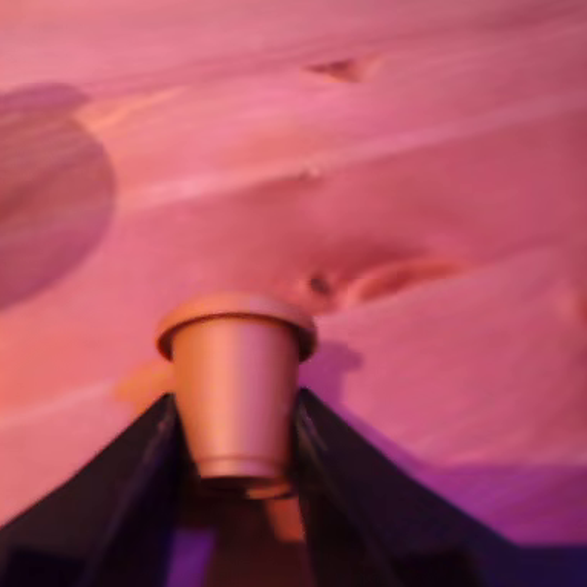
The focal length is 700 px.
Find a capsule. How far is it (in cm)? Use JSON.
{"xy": [233, 383], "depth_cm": 11.8}
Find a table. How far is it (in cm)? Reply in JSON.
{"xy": [445, 117], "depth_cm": 21.2}
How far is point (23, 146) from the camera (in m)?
0.18
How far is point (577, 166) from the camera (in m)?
0.20
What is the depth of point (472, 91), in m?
0.22
